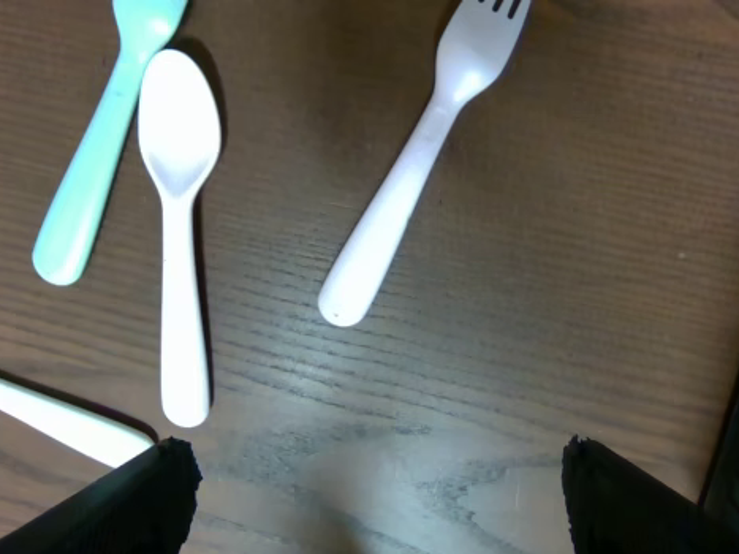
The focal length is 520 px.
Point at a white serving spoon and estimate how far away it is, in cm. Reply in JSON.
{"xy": [178, 113], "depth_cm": 19.8}
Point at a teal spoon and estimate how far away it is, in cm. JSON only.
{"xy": [140, 32], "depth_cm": 19.1}
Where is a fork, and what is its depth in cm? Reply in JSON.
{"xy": [485, 26], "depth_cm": 18.6}
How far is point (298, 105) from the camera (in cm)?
20.6
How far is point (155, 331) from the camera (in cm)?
23.2
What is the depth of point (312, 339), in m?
0.231
